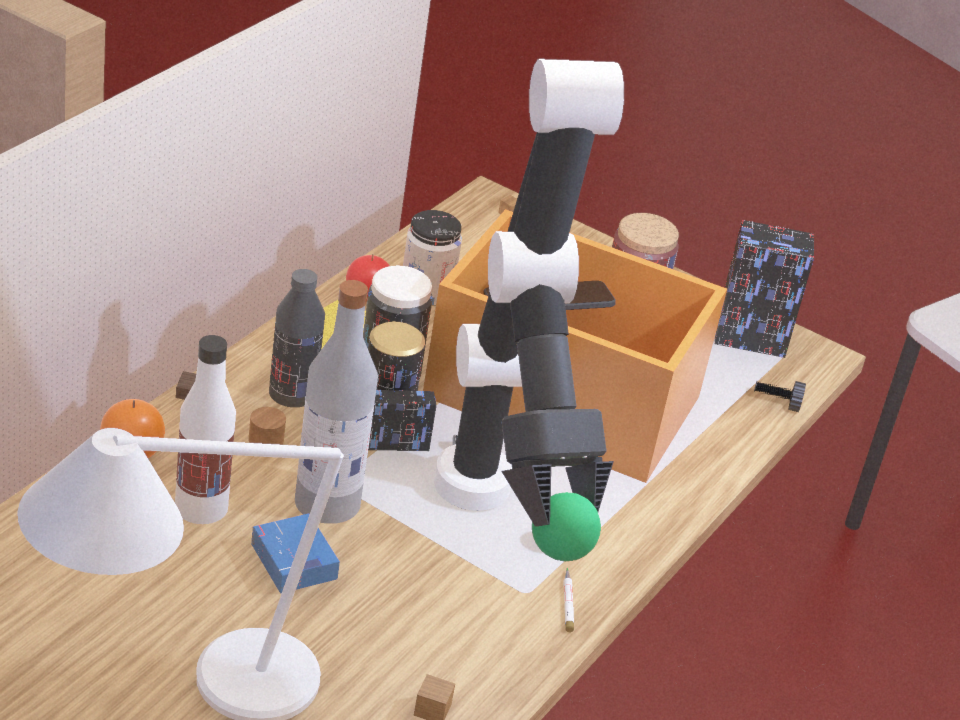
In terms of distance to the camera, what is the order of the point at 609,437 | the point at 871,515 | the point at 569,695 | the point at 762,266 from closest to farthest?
the point at 609,437
the point at 762,266
the point at 569,695
the point at 871,515

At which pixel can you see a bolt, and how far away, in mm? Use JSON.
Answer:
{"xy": [785, 393], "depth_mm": 2523}

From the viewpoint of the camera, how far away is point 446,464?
2297 millimetres

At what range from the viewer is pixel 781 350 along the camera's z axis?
2616 mm

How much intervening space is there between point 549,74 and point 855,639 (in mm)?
1762

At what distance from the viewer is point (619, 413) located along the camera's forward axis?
2337mm

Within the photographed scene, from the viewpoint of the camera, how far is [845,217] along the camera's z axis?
4.44m

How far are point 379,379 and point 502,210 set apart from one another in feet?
1.78

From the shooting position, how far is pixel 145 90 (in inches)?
91.53

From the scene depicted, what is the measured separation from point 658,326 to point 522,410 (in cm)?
21.9

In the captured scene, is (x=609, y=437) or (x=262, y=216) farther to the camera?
(x=262, y=216)

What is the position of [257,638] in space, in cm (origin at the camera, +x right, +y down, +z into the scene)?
(-23.2, 29.0, 205.7)

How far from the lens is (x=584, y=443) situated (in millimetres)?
1907

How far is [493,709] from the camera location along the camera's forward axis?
2048mm

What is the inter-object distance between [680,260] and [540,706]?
7.368 feet

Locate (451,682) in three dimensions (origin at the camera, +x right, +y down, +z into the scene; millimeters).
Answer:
(-29, 331, 2027)

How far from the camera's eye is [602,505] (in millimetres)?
2331

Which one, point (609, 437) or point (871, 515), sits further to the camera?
point (871, 515)
